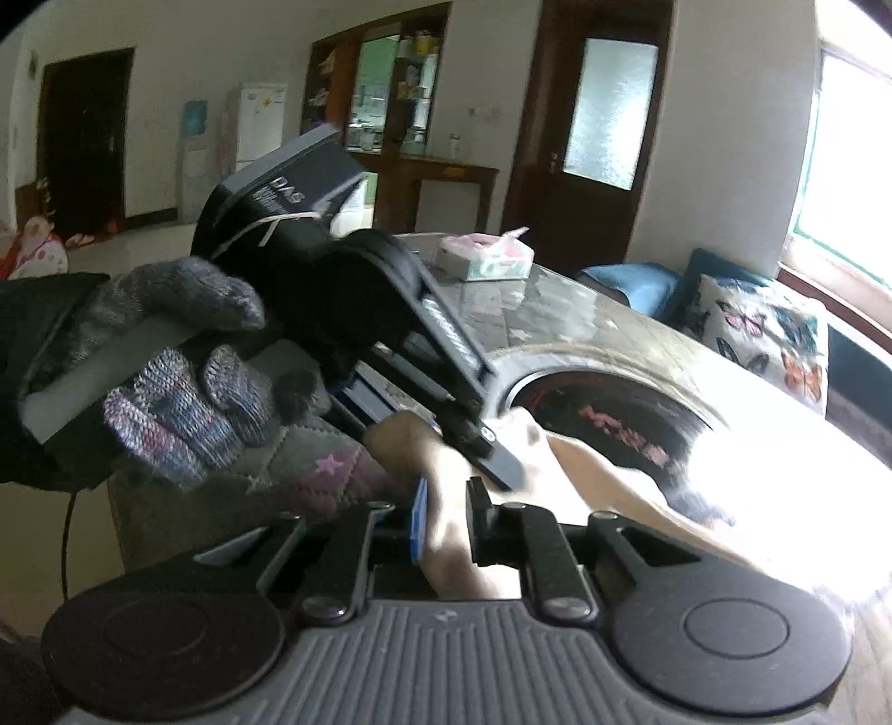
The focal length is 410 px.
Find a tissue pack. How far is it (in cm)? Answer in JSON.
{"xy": [485, 260], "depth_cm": 58.2}
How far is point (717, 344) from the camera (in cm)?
126.4
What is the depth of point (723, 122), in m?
1.320
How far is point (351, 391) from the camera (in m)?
0.219
